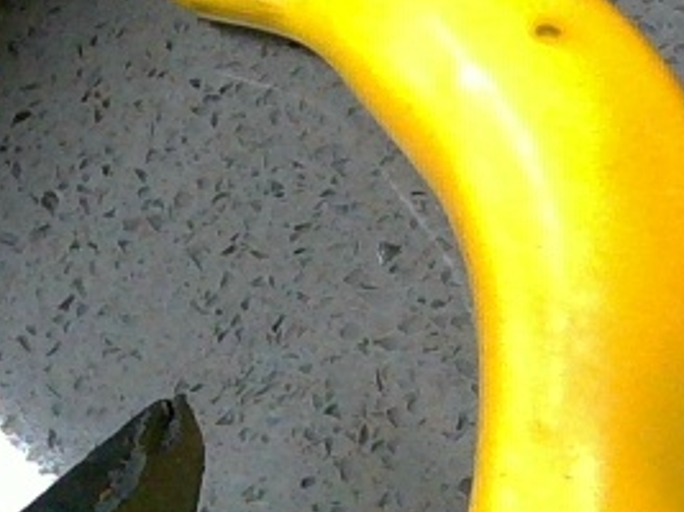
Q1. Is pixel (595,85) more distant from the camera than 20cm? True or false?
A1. False.

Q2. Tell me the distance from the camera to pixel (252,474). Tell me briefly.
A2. About 16cm from the camera.

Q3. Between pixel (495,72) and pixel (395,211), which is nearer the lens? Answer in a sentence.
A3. Pixel (495,72) is closer to the camera.

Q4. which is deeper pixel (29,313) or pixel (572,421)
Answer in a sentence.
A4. Pixel (29,313) is further.

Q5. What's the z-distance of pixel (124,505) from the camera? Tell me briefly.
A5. 9cm, roughly.

